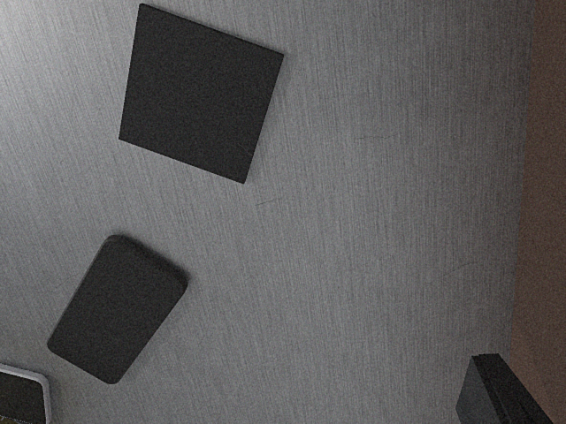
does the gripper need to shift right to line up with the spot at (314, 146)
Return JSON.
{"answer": true}
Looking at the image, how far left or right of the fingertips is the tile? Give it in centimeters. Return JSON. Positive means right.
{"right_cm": -3.1}
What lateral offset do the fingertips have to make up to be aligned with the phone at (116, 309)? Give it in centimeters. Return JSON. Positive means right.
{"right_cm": -11.2}
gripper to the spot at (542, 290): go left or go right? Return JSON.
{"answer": "right"}
